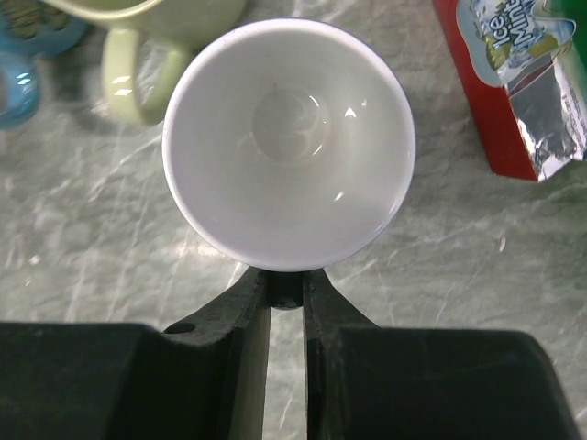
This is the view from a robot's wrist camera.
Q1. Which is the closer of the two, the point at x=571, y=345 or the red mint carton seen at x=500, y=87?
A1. The red mint carton seen at x=500, y=87 is closest.

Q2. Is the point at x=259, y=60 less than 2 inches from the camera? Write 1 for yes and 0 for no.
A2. 0

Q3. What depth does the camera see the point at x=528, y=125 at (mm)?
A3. 176 millimeters, roughly.

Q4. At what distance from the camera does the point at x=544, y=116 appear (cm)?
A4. About 17.3 centimeters.

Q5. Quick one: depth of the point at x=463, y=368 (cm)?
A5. Its depth is about 3.1 centimeters.

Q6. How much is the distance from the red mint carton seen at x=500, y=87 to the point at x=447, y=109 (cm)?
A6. Just about 4.1 centimeters.

